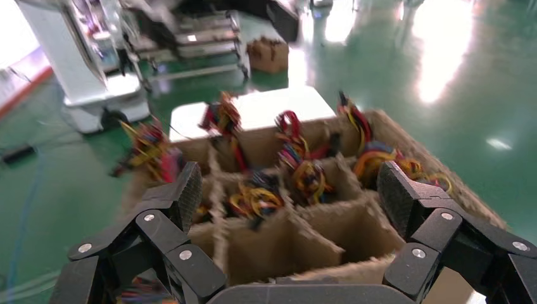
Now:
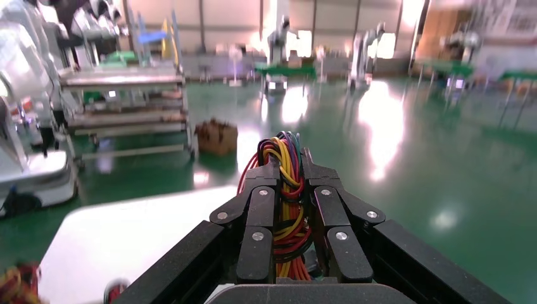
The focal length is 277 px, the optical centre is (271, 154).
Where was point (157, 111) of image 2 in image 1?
[209, 30]
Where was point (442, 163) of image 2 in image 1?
[515, 73]
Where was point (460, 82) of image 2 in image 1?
out of view
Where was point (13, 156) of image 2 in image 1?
[99, 78]
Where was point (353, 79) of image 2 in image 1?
out of view
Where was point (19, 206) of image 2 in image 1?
[111, 123]
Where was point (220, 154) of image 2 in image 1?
[272, 72]
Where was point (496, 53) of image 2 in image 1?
out of view
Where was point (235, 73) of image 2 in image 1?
out of view
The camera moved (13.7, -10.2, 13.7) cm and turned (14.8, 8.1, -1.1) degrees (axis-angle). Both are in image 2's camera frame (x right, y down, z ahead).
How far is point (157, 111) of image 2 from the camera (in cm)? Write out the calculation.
Match in image 1: (209, 30)
Lens distortion: small
Without the rotation = (209, 30) rotated by (-14.8, -8.1, 1.1) degrees = (174, 104)
Disparity in x = 174 - 157 = 17 px
Pixels from centre = 174 - 271 = -97 px
Depth = (focal length * move right - pixels from centre * move ahead) / disparity = (277 * 13.7 - (-97) * 13.7) / 17 = (3794.9 - (-1328.9)) / 17 = 5123.8 / 17 = 301.4 cm
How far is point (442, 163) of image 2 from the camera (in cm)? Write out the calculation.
Match in image 1: (515, 73)
Lens distortion: small
Without the rotation = (515, 73) rotated by (-14.8, -8.1, 1.1) degrees = (447, 155)
Disparity in y = 155 - 163 = -8 px, too small to triangulate
Estimated depth ~ 320.0 cm
